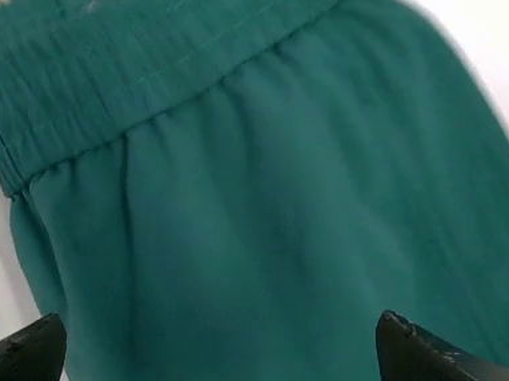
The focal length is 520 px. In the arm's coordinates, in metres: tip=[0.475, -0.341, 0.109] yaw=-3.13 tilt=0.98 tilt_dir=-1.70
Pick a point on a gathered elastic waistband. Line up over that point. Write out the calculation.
Gathered elastic waistband: at (120, 39)
Where the gripper would land: (190, 314)
Offset right in the image ≈ -0.029 m
Offset up in the image ≈ 0.109 m
Image right, in the arm's axes = (cos(yaw), sin(yaw)) = (cos(-3.13), sin(-3.13)) = (-1.000, -0.012)
Image up, in the arm's axes = (-sin(yaw), cos(yaw)) = (0.012, -1.000)
Move = offset right × image right + offset up × image up = -0.029 × (-1.000, -0.012) + 0.109 × (0.012, -1.000) = (0.030, -0.109) m
New position = tip + move = (0.475, -0.341) + (0.030, -0.109) = (0.505, -0.450) m
Distance to move = √(0.030² + (-0.109)²) = 0.113 m
Lined up before moving (within 0.02 m)? 0.113 ≥ 0.02, so no
